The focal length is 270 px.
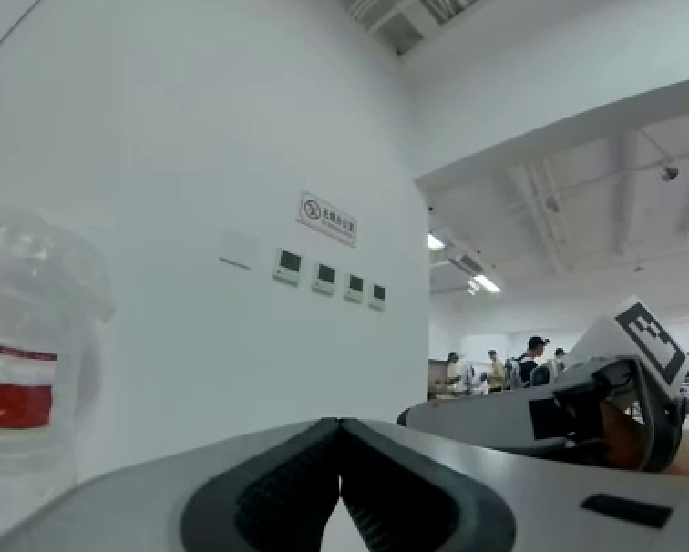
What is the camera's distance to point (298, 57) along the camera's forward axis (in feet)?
3.098

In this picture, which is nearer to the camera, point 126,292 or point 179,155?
point 126,292

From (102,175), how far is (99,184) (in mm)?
23

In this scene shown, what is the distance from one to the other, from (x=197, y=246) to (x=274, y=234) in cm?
21.4

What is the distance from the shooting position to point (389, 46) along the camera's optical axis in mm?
1642

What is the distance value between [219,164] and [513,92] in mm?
1326

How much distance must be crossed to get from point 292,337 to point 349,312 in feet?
0.747

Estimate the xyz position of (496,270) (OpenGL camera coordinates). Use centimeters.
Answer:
(313.4, 13.0, -527.8)

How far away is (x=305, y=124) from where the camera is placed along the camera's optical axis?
35.36 inches

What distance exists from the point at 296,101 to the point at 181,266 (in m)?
0.720

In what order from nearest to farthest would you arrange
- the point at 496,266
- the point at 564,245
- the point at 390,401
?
the point at 390,401, the point at 564,245, the point at 496,266

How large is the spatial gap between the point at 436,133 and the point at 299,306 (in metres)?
1.203

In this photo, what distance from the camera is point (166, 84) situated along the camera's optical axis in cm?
56.9

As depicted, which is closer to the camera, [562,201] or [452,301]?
[562,201]

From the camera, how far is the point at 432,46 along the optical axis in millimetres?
1551

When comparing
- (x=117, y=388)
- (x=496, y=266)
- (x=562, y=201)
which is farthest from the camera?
(x=496, y=266)

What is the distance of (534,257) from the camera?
15.553ft

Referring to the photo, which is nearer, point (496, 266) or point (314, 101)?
point (314, 101)

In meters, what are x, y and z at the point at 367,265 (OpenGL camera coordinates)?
(0.082, 0.040, -0.981)

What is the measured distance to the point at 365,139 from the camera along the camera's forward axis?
1138 millimetres

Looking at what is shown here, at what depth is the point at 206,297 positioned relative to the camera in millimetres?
577

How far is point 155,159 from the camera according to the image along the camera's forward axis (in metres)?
0.537

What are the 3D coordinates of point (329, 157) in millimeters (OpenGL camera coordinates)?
(-54, 429, -952)
